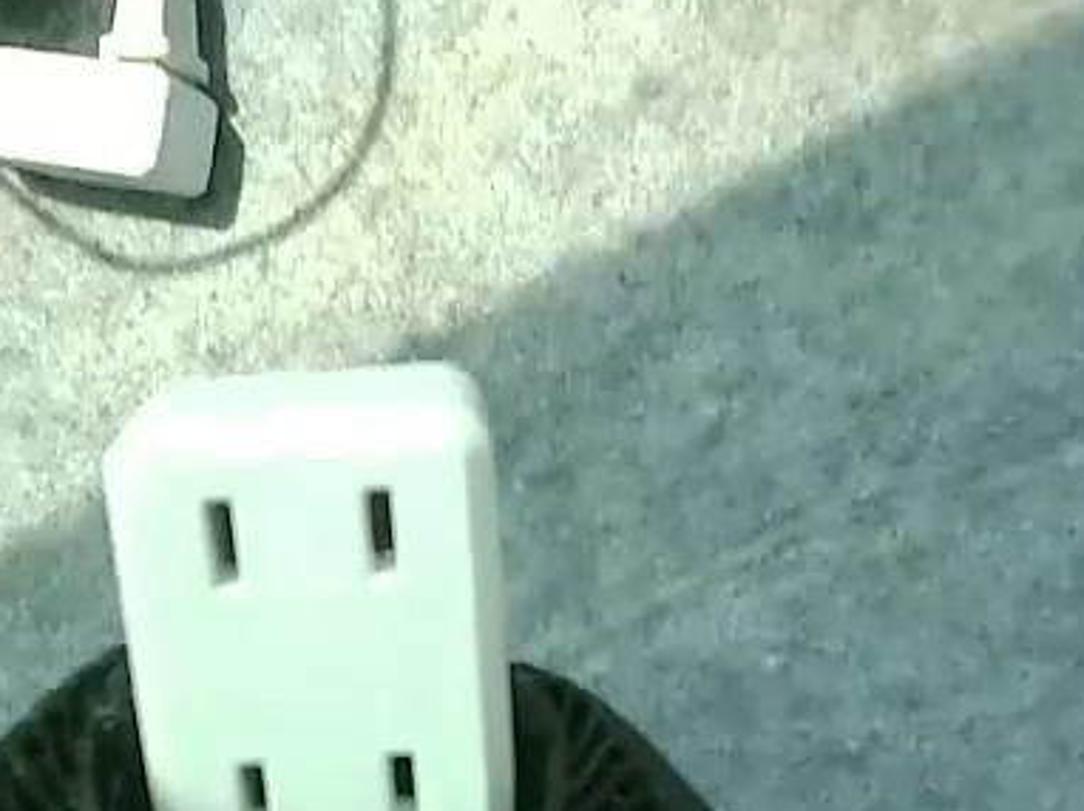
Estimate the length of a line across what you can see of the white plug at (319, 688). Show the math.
True size ≈ 3.2 cm
Opposite edges: (136, 701), (507, 676)
Apparent size = √((507 − 136)² + (701 − 676)²) = 372 px
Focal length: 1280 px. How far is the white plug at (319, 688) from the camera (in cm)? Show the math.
Depth = focal length × true size ÷ apparent size = 1280 × 3.2 ÷ 372 = 11.0 cm
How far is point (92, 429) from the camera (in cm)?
27.9
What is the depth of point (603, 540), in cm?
25.6
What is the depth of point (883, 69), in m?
0.236
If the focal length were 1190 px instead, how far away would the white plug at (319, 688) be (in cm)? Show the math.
Depth = focal length × true size ÷ apparent size = 1190 × 3.2 ÷ 372 = 10.2 cm
